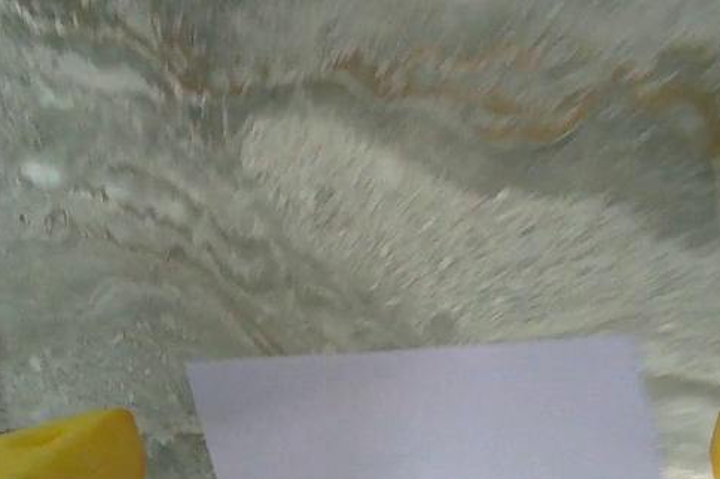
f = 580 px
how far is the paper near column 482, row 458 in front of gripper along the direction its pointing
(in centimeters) 7.1 cm forward.
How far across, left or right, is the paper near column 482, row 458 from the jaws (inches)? Something like 0.8 in right.
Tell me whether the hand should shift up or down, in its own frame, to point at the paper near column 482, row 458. Move the gripper down.
